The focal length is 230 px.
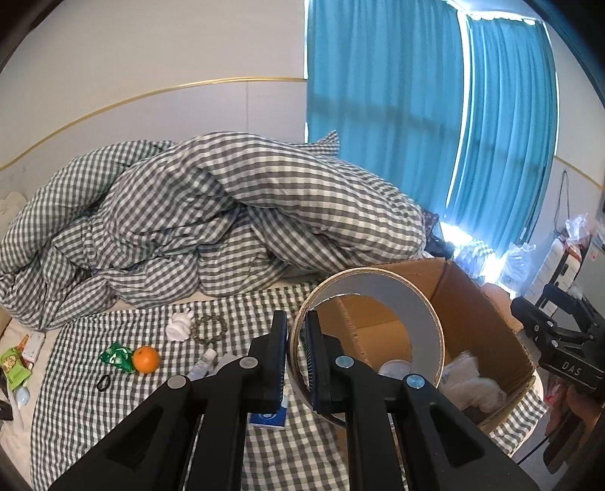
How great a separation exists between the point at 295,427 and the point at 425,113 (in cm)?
204.8

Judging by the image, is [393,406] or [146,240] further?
[146,240]

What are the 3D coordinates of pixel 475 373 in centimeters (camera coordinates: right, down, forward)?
(26.2, 16.6, 23.0)

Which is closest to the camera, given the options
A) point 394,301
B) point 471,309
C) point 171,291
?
point 394,301

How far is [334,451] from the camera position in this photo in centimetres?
24.9

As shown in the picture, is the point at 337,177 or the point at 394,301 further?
the point at 337,177

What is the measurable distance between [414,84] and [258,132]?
125.5cm

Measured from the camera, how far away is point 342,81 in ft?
3.63

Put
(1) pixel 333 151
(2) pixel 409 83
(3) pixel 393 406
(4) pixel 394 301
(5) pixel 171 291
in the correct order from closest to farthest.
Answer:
1. (3) pixel 393 406
2. (4) pixel 394 301
3. (5) pixel 171 291
4. (1) pixel 333 151
5. (2) pixel 409 83

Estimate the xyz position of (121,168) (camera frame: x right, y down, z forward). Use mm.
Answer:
(-419, -219, 421)

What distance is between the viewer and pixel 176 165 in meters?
0.35

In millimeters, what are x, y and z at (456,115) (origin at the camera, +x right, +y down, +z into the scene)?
(1442, -1269, 1397)

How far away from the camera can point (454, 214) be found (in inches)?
75.91

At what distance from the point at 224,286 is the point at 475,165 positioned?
2.29 metres

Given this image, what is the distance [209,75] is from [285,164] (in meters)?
1.05

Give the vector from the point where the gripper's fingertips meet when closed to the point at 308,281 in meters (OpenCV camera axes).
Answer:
(0.035, 0.018, 0.419)

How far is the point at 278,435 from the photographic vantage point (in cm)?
27.6

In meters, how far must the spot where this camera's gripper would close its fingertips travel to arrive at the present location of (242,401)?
0.07

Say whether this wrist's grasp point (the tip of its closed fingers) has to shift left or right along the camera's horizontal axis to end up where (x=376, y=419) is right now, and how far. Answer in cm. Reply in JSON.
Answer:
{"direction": "right", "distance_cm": 2.3}

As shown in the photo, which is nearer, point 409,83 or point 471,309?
point 471,309

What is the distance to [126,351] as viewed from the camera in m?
0.35

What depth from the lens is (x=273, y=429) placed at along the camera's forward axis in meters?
0.28

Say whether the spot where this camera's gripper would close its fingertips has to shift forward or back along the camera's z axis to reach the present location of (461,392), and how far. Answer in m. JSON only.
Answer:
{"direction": "forward", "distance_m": 0.082}

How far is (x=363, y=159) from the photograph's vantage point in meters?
1.49

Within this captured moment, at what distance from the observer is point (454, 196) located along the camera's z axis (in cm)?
186.4

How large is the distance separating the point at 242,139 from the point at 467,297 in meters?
0.48

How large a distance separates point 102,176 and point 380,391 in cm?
62.1
